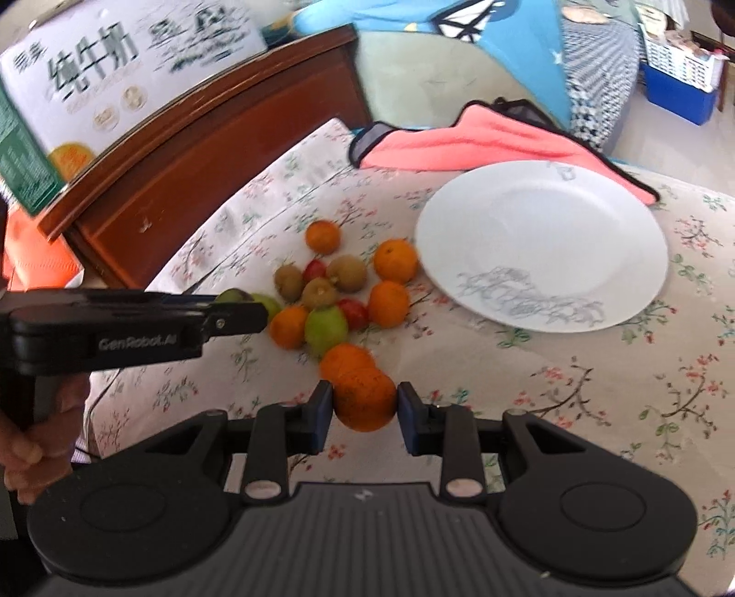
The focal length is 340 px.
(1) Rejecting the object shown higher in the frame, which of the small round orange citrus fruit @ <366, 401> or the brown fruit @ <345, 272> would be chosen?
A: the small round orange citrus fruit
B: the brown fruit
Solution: A: the small round orange citrus fruit
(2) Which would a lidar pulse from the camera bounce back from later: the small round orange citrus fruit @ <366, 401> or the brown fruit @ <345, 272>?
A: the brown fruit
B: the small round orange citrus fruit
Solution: A: the brown fruit
